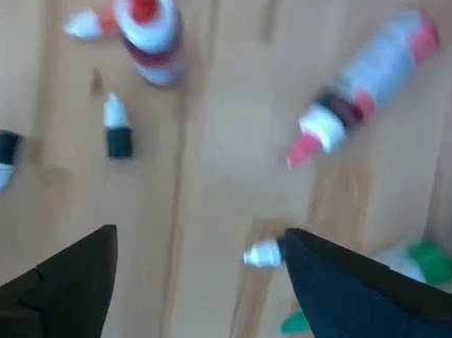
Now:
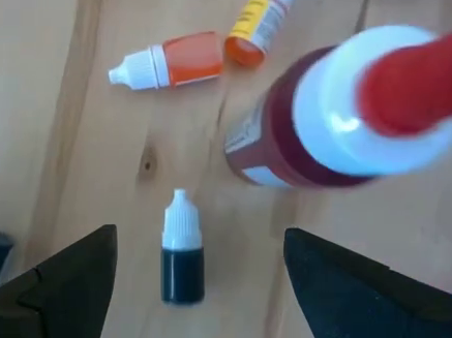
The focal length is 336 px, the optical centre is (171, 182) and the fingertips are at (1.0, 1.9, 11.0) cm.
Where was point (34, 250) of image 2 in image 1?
[34, 141]
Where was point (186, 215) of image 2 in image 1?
[117, 106]
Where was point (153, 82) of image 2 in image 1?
[93, 31]
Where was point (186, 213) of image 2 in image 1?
[117, 104]
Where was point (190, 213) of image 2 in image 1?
[119, 104]
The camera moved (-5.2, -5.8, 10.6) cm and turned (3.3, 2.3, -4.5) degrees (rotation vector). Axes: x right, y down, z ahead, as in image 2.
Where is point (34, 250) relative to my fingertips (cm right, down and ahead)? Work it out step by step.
Same point in image 1: (34, 141)
Lens distortion: small
Corrected for the turn = (34, 141) rotated by (-3.3, -2.3, 4.5) degrees = (22, 149)
Shift in y = 149 − 250 = -101 px
Pixels from centre = 149 − 182 = -33 px
Depth = (focal length × move down − pixels from centre × move ahead) / shift = (336 × (-5.8) − (-33) × 10.6) / (-101) = (-1948.8 − (-349.8)) / (-101) = -1599 / (-101) = 15.8 cm
Right of the camera = (x − centre x) × depth / focal length = (34 − 171) × 15.8 / 336 = -6.4 cm
Down from the camera = (y − centre y) × depth / focal length = (250 − 182) × 15.8 / 336 = 3.2 cm
Offset = (right, down, depth) − fingertips = (-6.4, 3.2, 15.8) − (1.0, 1.9, 11.0) = (-7.4, 1.3, 4.8) cm
Between the fingers? no
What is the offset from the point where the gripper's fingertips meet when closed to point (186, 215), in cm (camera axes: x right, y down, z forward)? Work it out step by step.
Same point in image 1: (117, 106)
Lens distortion: small
Corrected for the turn = (117, 106) rotated by (-3.3, -2.3, 4.5) degrees = (109, 121)
Shift in y = 121 − 215 = -94 px
Pixels from centre = 121 − 182 = -61 px
Depth = (focal length × move down − pixels from centre × move ahead) / shift = (336 × (-5.8) − (-61) × 10.6) / (-94) = (-1948.8 − (-646.6)) / (-94) = -1302.2 / (-94) = 13.9 cm
Right of the camera = (x − centre x) × depth / focal length = (186 − 171) × 13.9 / 336 = 0.6 cm
Down from the camera = (y − centre y) × depth / focal length = (215 − 182) × 13.9 / 336 = 1.4 cm
Offset = (right, down, depth) − fingertips = (0.6, 1.4, 13.9) − (1.0, 1.9, 11.0) = (-0.4, -0.5, 2.9) cm
Between the fingers? no
